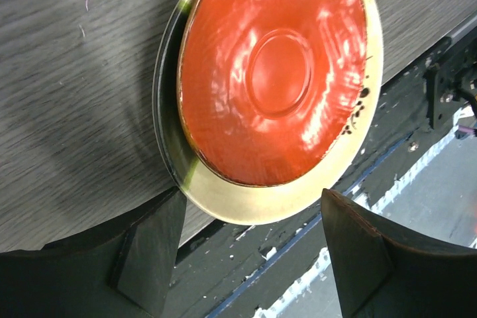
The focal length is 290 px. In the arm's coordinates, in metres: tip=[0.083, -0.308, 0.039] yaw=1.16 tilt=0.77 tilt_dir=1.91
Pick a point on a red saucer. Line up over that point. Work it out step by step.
Red saucer: pixel (273, 59)
Where the gripper would land: (243, 189)
Offset right in the picture: about 0.019 m
Offset up in the picture: about 0.066 m
Picture right, in the arm's axes = (cos(yaw), sin(yaw)) = (cos(1.16), sin(1.16)) = (0.399, 0.917)
Picture up, in the arm's axes = (-sin(yaw), cos(yaw)) = (-0.917, 0.399)
Move = offset right * picture right + offset up * picture up = 0.019 * (0.399, 0.917) + 0.066 * (-0.917, 0.399) = (-0.053, 0.044) m
Target = tip + move = (0.083, -0.308) + (-0.053, 0.044) = (0.030, -0.264) m
Length of the move = sqrt((-0.053)^2 + 0.044^2) = 0.069 m
Already lined up (within 0.02 m)? 0.069 >= 0.02, so no
